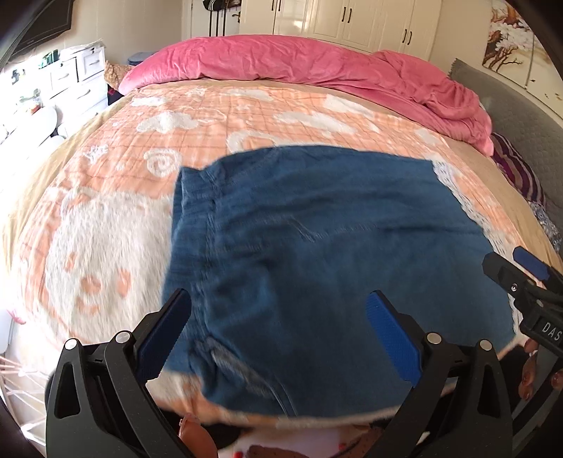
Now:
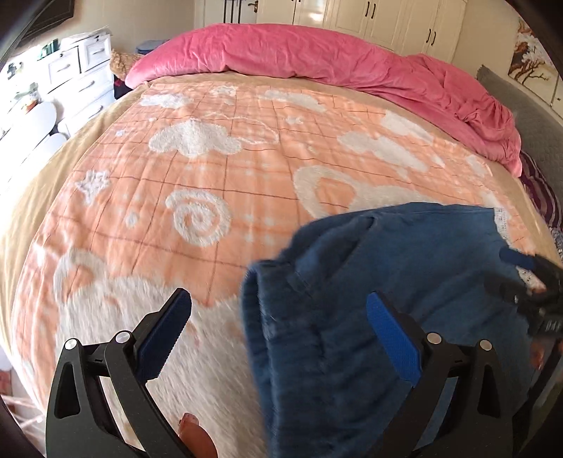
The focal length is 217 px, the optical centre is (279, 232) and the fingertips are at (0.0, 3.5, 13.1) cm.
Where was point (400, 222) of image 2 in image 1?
[305, 155]
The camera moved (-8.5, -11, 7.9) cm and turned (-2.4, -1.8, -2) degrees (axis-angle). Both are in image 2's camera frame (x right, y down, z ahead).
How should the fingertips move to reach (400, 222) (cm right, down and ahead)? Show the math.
Match in image 1: (305, 155)
Lens distortion: too large to triangulate
Estimated depth ≈ 20.8 cm
Right of the camera ≈ 13.1 cm
Down from the camera ≈ -1.1 cm
Offset = (right, down, depth) - fingertips = (13.1, -1.1, 20.8) - (0.0, 3.5, 13.1) = (13.1, -4.6, 7.7) cm
If I closed now, would that point be between the fingertips? no
